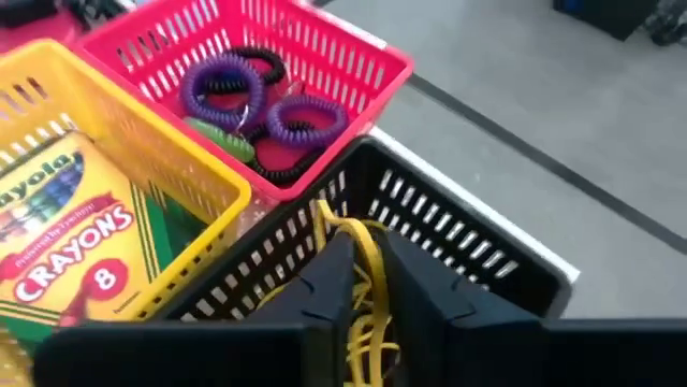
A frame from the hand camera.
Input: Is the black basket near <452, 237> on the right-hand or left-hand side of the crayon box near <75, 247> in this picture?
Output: Right.
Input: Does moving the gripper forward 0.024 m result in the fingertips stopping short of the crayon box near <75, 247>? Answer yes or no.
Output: Yes.
